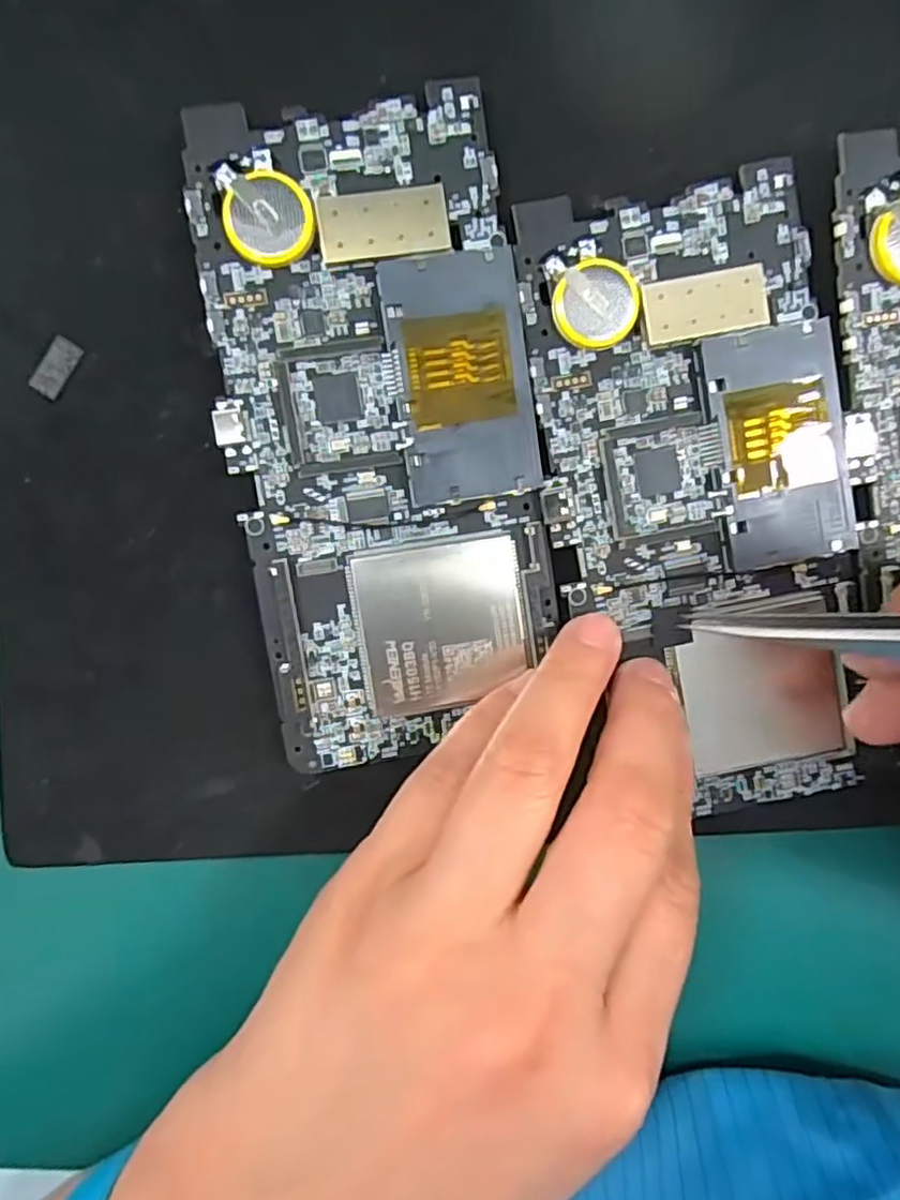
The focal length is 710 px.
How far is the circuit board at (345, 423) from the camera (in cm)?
17.3
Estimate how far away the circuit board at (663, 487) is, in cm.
17.8
